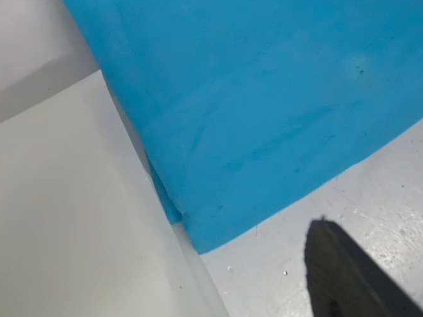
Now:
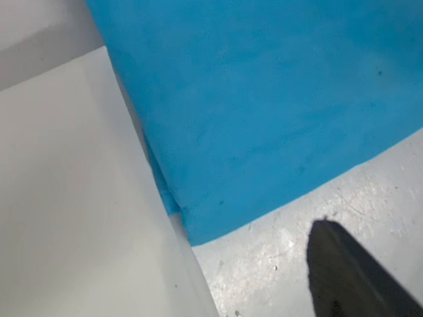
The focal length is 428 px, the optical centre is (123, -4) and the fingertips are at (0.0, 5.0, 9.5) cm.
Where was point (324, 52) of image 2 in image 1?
[305, 57]
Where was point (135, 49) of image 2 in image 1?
[127, 71]
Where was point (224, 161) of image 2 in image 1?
[219, 167]
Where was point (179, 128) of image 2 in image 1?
[173, 139]
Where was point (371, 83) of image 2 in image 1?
[354, 82]
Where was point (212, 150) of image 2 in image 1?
[207, 157]
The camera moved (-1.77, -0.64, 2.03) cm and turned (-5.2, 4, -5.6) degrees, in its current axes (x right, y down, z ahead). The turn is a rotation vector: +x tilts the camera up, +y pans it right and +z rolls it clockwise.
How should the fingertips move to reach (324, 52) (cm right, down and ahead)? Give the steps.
Same point in image 1: (305, 57)
Lens distortion: small
Corrected for the turn = (305, 57) rotated by (5.2, -4, 5.6) degrees = (264, 32)
Shift in x = 264 − 324 = -60 px
Pixels from centre = 264 − 123 = 141 px
Depth = (focal length × move right − pixels from centre × move ahead) / shift = (428 × (-1.77) − 141 × 2.03) / (-60) = (-757.56 − 286.23) / (-60) = -1043.79 / (-60) = 17.4 cm
Right of the camera ≈ 8.1 cm
Down from the camera ≈ 2.1 cm
From the fingertips = (right, down, depth) − fingertips = (8.1, 2.1, 17.4) − (0.0, 5.0, 9.5) = (8.1, -2.9, 7.9) cm
If I closed now, would that point be between the fingertips? no
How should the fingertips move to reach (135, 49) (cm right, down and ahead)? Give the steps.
Same point in image 1: (127, 71)
Lens distortion: small
Corrected for the turn = (127, 71) rotated by (5.2, -4, 5.6) degrees = (92, 30)
Shift in x = 92 − 135 = -43 px
Pixels from centre = 92 − 123 = -31 px
Depth = (focal length × move right − pixels from centre × move ahead) / shift = (428 × (-1.77) − (-31) × 2.03) / (-43) = (-757.56 − (-62.93)) / (-43) = -694.63 / (-43) = 16.2 cm
Right of the camera = (x − centre x) × depth / focal length = (135 − 123) × 16.2 / 428 = 0.5 cm
Down from the camera = (y − centre y) × depth / focal length = (49 − (-4)) × 16.2 / 428 = 2.0 cm
From the fingertips = (right, down, depth) − fingertips = (0.5, 2.0, 16.2) − (0.0, 5.0, 9.5) = (0.5, -3.0, 6.7) cm
If I closed now, would that point be between the fingertips? no
